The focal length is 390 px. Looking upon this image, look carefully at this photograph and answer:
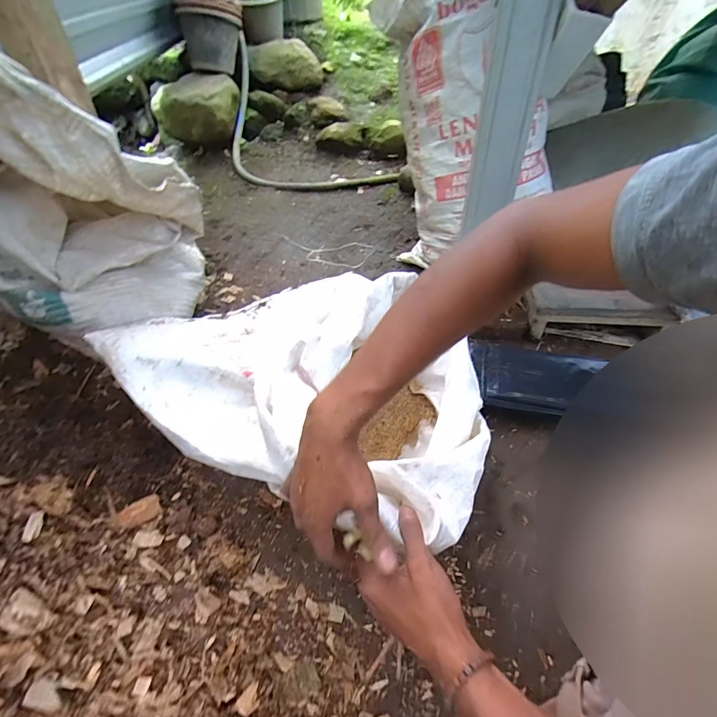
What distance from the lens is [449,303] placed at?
1.025ft

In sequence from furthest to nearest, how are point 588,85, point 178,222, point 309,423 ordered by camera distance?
1. point 588,85
2. point 178,222
3. point 309,423

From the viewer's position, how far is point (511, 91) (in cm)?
51.6

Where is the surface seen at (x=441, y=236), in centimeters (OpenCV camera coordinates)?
(20.0, -29.3, 94.7)

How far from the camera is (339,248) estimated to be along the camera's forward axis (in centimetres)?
109.9

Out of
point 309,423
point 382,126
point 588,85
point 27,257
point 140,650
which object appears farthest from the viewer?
point 382,126

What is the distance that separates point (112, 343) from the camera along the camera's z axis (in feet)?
1.897

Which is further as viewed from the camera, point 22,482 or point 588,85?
point 588,85

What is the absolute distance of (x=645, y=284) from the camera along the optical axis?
0.247 metres

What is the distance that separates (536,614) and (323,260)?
34.20 inches

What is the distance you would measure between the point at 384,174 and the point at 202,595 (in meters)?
1.345

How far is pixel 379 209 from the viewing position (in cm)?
125.4

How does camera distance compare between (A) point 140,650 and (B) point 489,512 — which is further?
(B) point 489,512

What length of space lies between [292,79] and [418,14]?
996 mm

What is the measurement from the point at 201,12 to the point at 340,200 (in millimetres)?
820

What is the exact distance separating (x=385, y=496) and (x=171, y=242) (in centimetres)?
61.9

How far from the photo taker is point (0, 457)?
500 mm

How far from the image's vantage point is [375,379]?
32.7 centimetres

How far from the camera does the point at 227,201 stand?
1.309 metres

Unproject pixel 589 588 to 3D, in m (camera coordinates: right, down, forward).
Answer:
(0.295, 0.293, 0.503)

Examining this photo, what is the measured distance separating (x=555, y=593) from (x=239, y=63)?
1.855m

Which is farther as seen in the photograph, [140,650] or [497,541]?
[497,541]

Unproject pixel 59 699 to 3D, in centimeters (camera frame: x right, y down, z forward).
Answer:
(-29.2, 33.2, 38.4)
